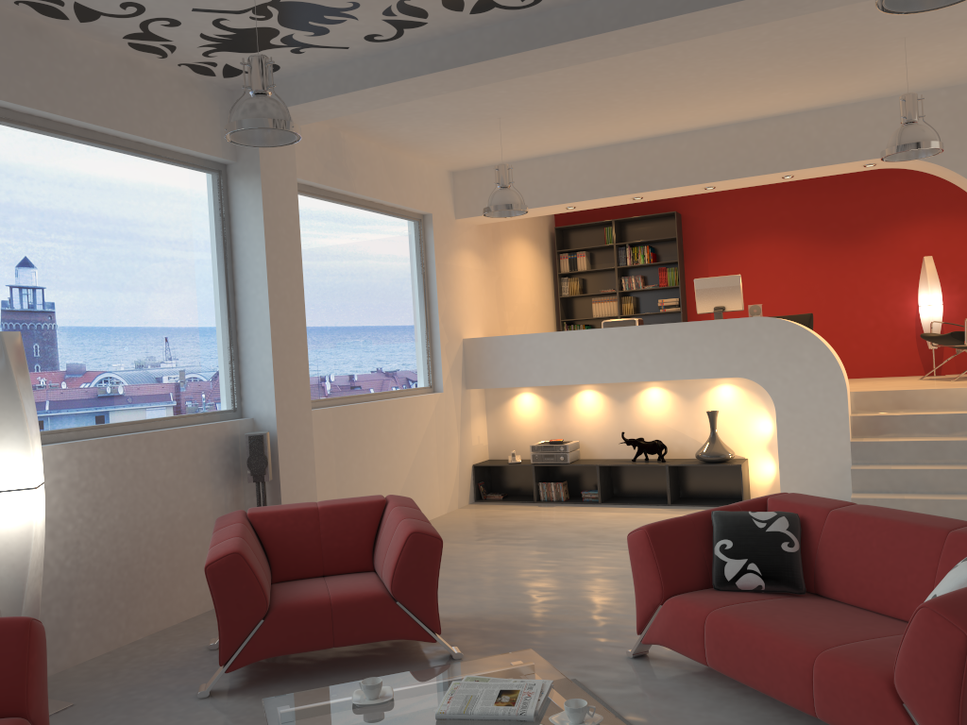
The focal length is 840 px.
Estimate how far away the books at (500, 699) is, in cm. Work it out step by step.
Opposite edges: (442, 698), (544, 701)
True size ≈ 36.2 cm
Size in the image = √((544 - 442)² + (701 - 698)²) = 102 px
Distance = focal length × true size / size in the image = 840 × 36.2 / 102 = 298.1 cm
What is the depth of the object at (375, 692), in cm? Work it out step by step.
Opposite edges: (353, 692), (393, 692)
True size ≈ 14.9 cm
Size in the image = 393 - 353 = 40 px
Distance = focal length × true size / size in the image = 840 × 14.9 / 40 = 312.9 cm
